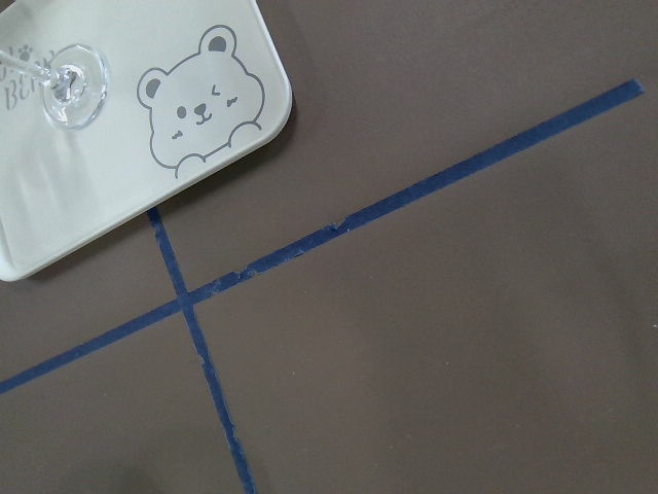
From the lens, point (285, 244) is about 33.3 centimetres away.
By my estimate, point (450, 348) is 29.5 centimetres from the camera.
In this photo, of point (46, 93) and point (320, 266), the one closer to the camera is point (320, 266).
Of point (231, 449) and point (598, 156), the one farther from the camera is point (231, 449).
From where the picture was taken, point (397, 36) is about 31.1 centimetres away.
As the crow flies, point (320, 266) to point (397, 36) is 16.0 centimetres.
